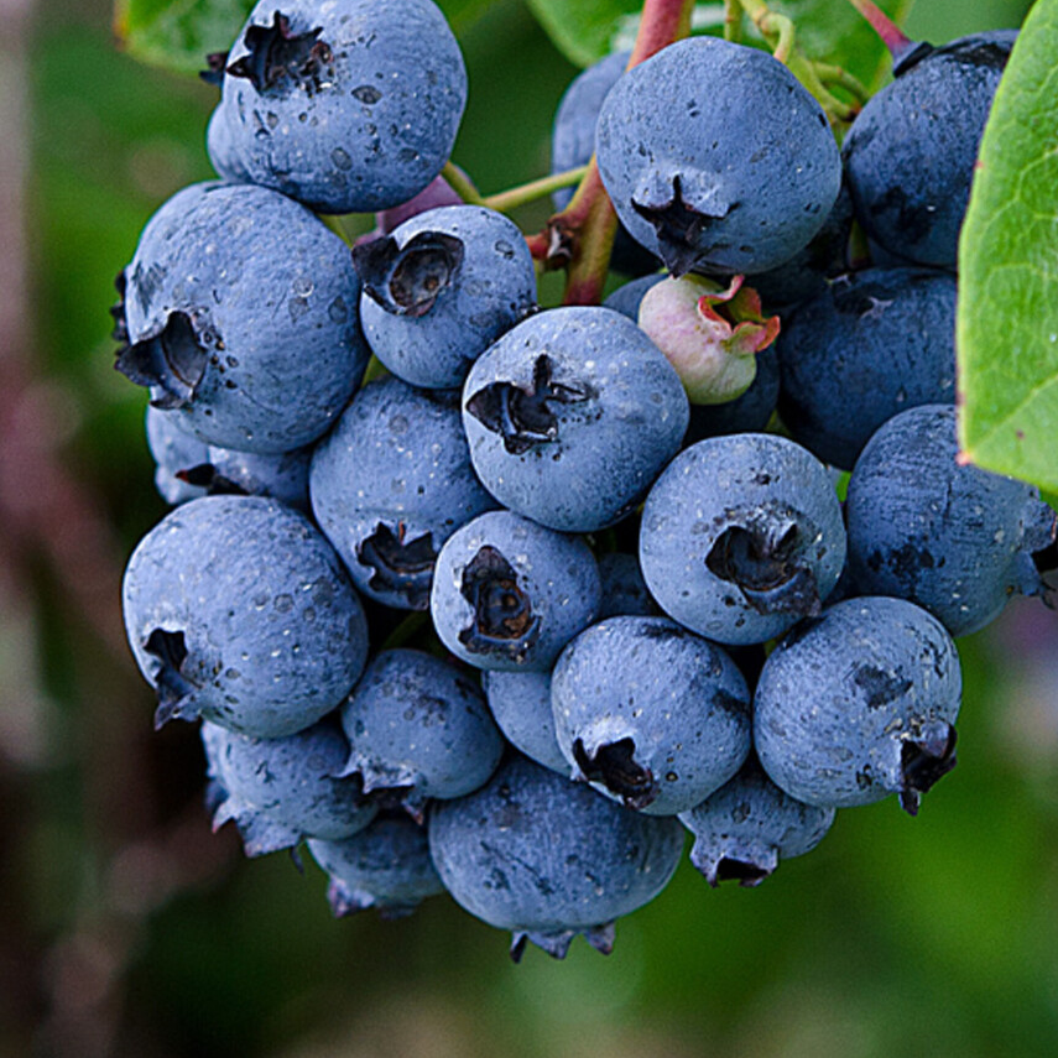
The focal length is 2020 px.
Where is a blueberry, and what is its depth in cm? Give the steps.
Pixel: (241, 318)
Edge pixels: (187, 187), (298, 447)
Apparent size = sqrt((298 - 187)**2 + (447 - 187)**2) = 283 px
Actual size ~ 1.5 cm
Depth = focal length * actual size / apparent size = 2020 * 1.5 / 283 = 10.7 cm
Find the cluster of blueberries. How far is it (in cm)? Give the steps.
Pixel: (553, 469)
Edge pixels: (256, 9), (806, 848)
Apparent size = sqrt((806 - 256)**2 + (848 - 9)**2) = 1003 px
Actual size ~ 5.4 cm
Depth = focal length * actual size / apparent size = 2020 * 5.4 / 1003 = 10.9 cm
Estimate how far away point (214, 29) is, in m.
0.151
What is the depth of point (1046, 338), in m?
0.092
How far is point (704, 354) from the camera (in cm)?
10.7
